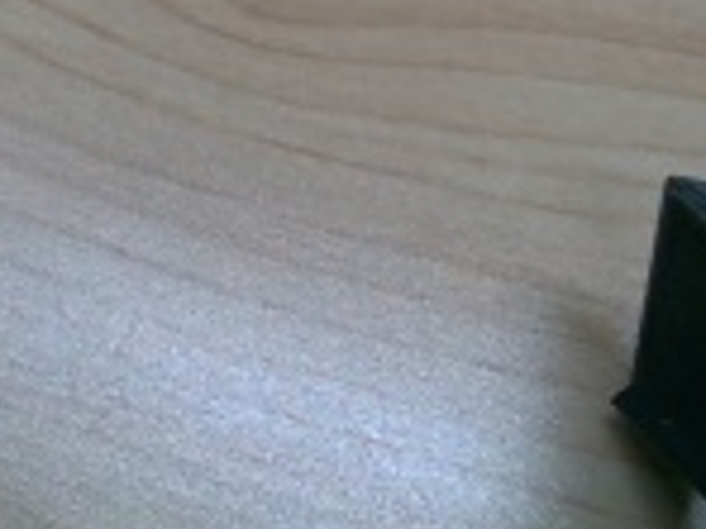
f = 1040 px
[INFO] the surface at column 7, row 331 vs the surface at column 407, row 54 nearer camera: The surface at column 7, row 331.
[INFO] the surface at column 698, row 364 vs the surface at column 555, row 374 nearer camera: The surface at column 698, row 364.
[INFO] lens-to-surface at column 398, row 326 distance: 11.2 centimetres.
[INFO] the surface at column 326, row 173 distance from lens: 11.8 centimetres.
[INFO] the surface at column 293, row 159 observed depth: 11.8 centimetres.
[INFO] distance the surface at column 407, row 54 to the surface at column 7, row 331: 5.7 centimetres.
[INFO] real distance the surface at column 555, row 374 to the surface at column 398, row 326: 1.7 centimetres.
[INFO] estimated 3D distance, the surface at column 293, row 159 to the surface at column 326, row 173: 0.4 centimetres.
